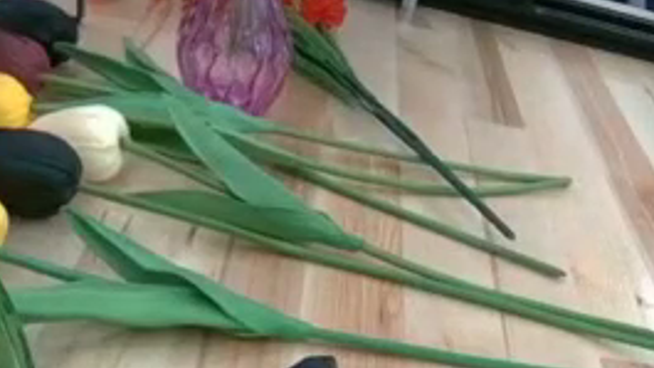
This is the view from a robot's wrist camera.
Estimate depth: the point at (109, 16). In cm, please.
54.8
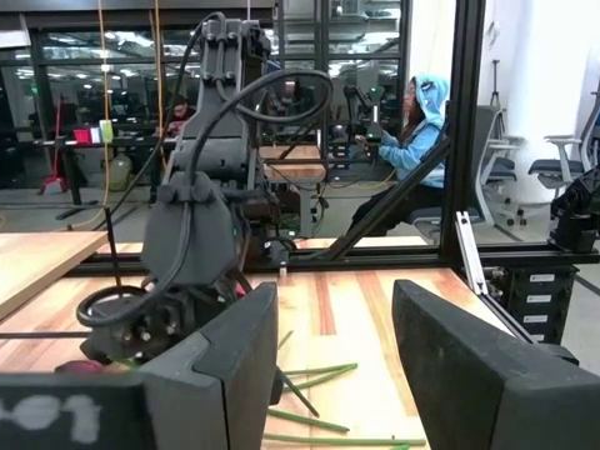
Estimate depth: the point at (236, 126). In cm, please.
36.5
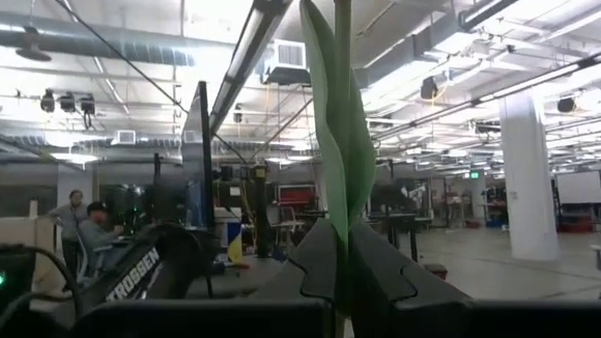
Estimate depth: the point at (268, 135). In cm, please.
522.9
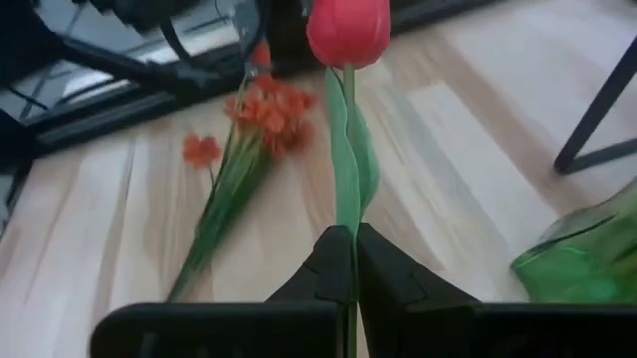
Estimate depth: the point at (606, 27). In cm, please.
33.2
